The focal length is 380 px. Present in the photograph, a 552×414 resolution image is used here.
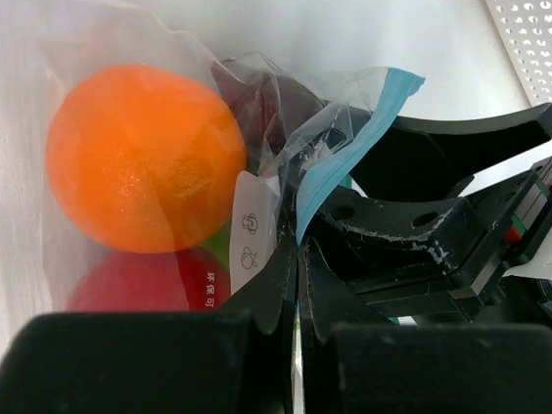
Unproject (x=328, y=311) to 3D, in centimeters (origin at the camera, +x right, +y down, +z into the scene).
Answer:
(1.1, 2.1, 7.8)

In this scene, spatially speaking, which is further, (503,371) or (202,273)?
(202,273)

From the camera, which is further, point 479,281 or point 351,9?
point 351,9

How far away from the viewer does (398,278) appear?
117 millimetres

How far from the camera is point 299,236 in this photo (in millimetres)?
134

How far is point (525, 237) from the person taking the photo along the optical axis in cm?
12.0

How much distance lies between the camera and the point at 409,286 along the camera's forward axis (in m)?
0.116

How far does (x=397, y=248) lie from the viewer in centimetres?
11.3

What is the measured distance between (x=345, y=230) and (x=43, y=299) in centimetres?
15.1

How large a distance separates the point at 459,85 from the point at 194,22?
0.722 ft

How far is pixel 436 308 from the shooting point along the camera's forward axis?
11.5 cm

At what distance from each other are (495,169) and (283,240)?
0.981ft

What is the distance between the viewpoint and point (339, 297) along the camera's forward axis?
0.288 feet

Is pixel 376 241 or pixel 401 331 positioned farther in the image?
pixel 376 241

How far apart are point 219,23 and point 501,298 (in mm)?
178

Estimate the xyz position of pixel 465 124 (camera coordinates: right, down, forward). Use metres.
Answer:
(0.087, -0.038, 0.169)

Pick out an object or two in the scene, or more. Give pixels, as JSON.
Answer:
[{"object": "orange ball", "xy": [145, 159]}]

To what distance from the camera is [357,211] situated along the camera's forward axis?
0.137 m
